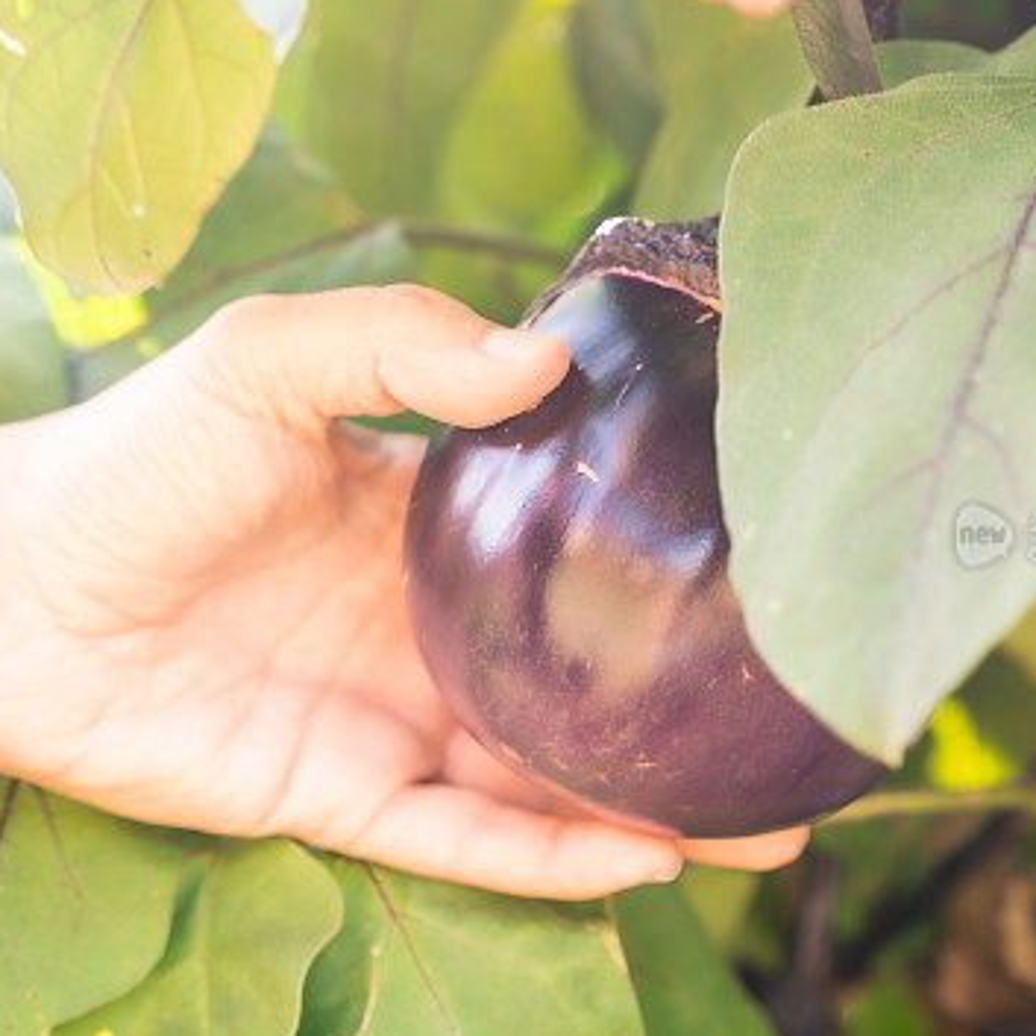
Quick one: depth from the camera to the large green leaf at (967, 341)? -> 0.478 meters
